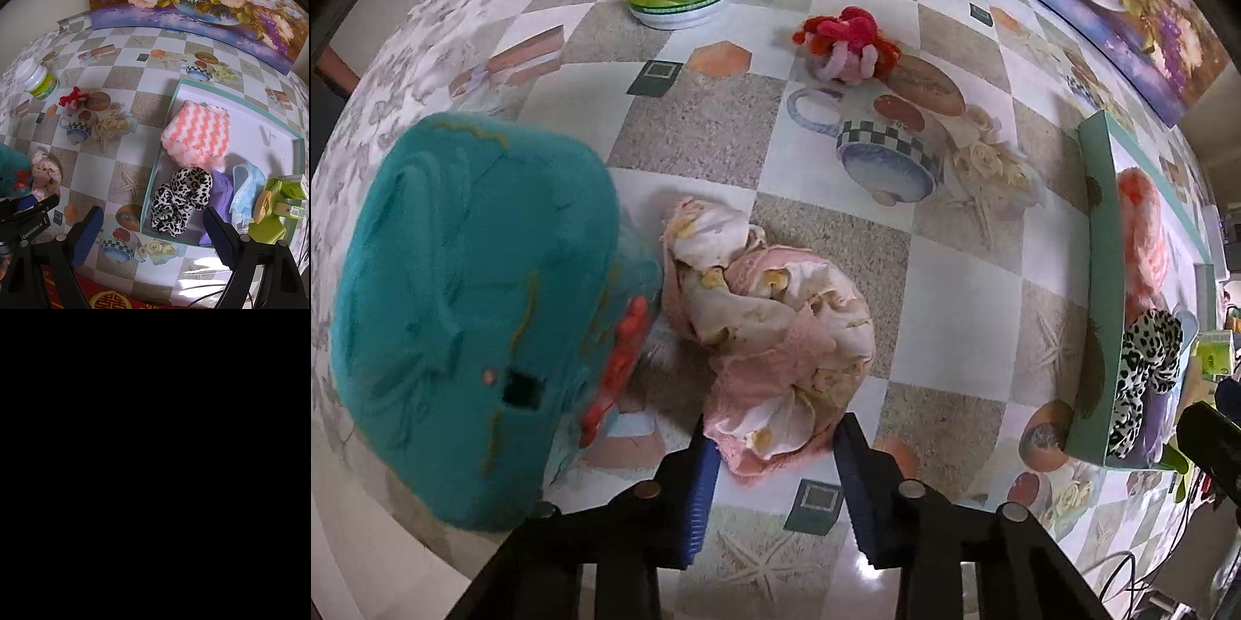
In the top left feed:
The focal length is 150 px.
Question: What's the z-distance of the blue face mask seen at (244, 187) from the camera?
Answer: About 16.6 cm

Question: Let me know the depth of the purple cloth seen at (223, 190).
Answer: About 16.9 cm

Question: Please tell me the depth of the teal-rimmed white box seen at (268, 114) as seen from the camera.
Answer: About 19.9 cm

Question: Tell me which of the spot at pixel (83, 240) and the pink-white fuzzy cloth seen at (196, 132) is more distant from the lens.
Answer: The pink-white fuzzy cloth seen at (196, 132)

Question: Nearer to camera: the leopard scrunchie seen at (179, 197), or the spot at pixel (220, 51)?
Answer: The leopard scrunchie seen at (179, 197)

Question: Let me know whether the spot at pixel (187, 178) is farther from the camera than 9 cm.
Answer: Yes

